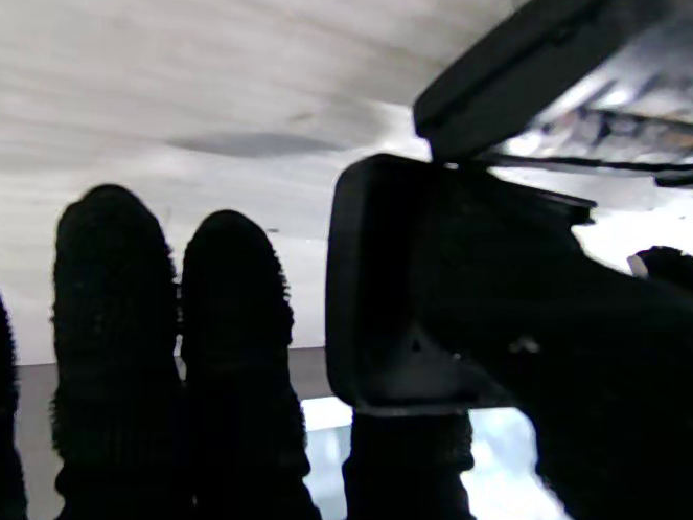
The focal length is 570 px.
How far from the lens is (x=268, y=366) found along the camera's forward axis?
91 millimetres

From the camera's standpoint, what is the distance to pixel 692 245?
0.869 feet

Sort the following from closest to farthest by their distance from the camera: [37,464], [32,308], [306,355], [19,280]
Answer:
[19,280], [32,308], [37,464], [306,355]

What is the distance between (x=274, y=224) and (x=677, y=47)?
9.2cm

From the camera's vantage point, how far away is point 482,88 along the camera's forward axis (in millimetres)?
74

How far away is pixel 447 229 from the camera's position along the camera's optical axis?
0.081 m

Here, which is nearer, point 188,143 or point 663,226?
point 188,143

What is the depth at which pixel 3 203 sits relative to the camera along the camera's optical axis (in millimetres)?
97

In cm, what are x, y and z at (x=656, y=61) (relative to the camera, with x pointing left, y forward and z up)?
(-3.1, 6.4, 2.0)

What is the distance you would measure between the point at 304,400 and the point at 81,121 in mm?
477

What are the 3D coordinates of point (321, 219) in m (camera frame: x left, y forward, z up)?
(0.007, 0.138, 0.010)

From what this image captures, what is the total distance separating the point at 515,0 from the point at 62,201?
0.266 ft

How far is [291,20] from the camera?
0.210 feet

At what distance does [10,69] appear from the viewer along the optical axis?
62 mm

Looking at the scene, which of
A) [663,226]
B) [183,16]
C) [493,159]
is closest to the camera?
[183,16]

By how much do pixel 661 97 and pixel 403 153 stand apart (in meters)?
0.044

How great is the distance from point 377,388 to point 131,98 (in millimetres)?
58

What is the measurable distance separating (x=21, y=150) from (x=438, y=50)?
6.1 cm

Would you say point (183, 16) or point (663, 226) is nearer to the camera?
point (183, 16)

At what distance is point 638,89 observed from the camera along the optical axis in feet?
0.224

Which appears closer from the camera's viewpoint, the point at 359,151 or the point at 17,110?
the point at 17,110

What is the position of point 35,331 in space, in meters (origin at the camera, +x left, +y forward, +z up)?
(0.136, 0.233, -0.031)

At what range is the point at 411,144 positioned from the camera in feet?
0.342
